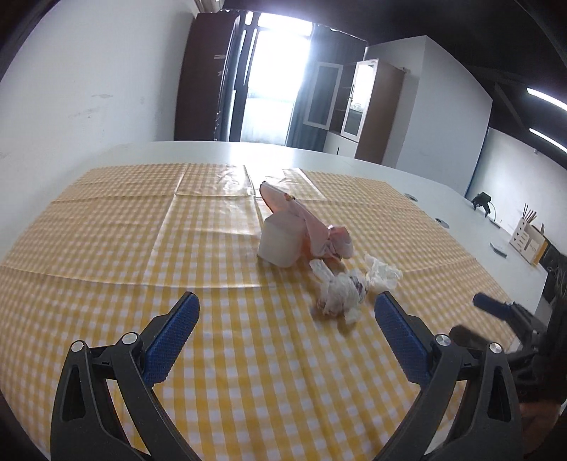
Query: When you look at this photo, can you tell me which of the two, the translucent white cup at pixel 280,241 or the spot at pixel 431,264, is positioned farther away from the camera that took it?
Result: The spot at pixel 431,264
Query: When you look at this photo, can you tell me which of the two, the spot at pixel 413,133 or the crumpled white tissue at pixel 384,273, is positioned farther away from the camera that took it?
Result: The spot at pixel 413,133
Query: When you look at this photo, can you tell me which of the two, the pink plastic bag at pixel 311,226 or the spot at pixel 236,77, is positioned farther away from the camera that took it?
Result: The spot at pixel 236,77
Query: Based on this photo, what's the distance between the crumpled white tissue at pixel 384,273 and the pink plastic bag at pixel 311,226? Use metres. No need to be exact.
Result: Approx. 0.14 metres
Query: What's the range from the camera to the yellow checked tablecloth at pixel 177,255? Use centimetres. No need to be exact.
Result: Approx. 29 centimetres
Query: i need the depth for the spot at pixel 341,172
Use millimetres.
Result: Approx. 830 millimetres
